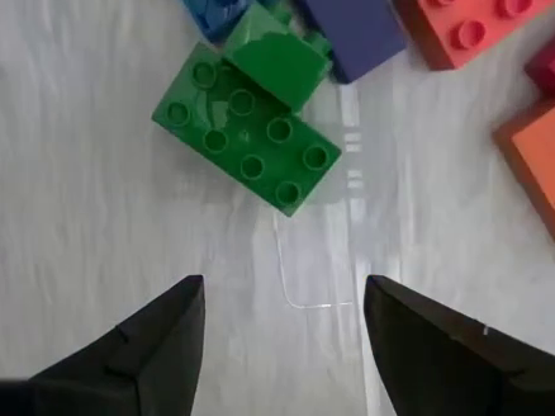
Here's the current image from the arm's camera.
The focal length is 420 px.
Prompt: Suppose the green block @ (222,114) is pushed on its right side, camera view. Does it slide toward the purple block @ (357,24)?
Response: No.

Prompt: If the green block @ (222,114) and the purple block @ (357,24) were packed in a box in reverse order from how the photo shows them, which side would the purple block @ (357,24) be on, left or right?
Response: Left.

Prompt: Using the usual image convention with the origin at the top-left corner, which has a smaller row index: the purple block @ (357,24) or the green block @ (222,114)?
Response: The purple block.

